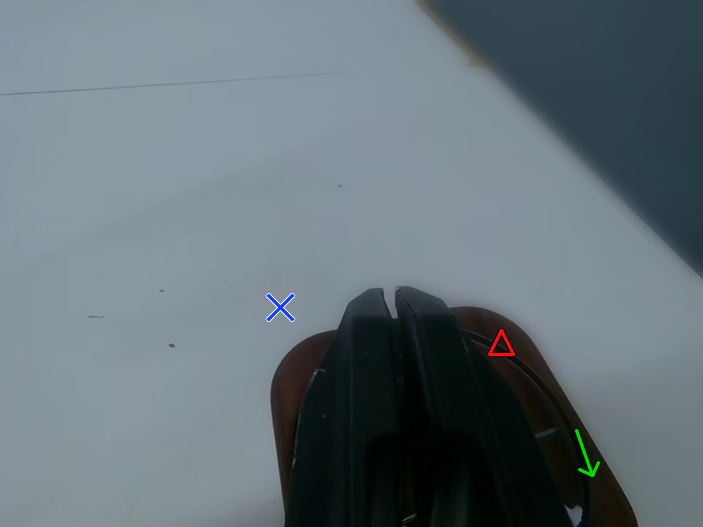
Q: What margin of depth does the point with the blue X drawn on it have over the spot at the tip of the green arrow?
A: about 5.6 cm
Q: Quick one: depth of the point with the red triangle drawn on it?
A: about 13.9 cm
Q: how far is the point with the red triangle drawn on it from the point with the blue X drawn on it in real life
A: about 8.0 cm
